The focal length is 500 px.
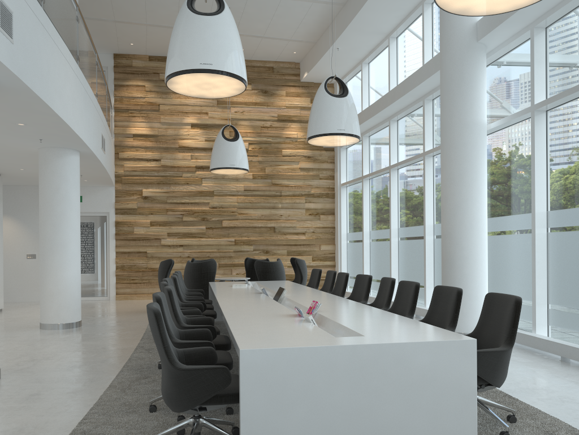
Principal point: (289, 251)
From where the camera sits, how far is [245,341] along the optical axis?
3.17 m

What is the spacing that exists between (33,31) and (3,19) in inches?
34.2

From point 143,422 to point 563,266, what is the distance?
5.31 m

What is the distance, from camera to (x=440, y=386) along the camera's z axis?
3130 millimetres

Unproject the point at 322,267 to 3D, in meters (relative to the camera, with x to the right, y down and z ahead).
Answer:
(0.96, 0.43, 14.49)

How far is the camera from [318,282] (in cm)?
903

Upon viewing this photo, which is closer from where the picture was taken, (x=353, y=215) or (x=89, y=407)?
(x=89, y=407)

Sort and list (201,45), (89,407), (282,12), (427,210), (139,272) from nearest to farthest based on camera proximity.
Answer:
1. (89,407)
2. (201,45)
3. (427,210)
4. (282,12)
5. (139,272)

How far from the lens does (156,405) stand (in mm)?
4253

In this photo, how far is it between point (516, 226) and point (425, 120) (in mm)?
3339

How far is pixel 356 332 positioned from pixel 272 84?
12065 millimetres

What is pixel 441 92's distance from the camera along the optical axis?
7.54 metres

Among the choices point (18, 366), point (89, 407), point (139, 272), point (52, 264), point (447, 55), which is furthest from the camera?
point (139, 272)

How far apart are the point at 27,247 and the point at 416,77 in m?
10.6

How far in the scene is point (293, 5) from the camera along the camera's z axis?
36.2 ft

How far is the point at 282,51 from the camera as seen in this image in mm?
13603

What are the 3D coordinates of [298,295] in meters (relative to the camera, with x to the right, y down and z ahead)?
(0.12, 0.55, 6.31)

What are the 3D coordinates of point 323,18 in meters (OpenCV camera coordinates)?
(0.78, -5.43, 11.66)

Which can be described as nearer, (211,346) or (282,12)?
(211,346)

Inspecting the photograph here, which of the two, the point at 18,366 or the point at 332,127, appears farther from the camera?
the point at 332,127

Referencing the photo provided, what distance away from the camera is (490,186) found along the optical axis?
7.89m

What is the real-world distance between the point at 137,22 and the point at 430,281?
892 centimetres

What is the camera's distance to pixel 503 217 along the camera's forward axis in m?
7.56
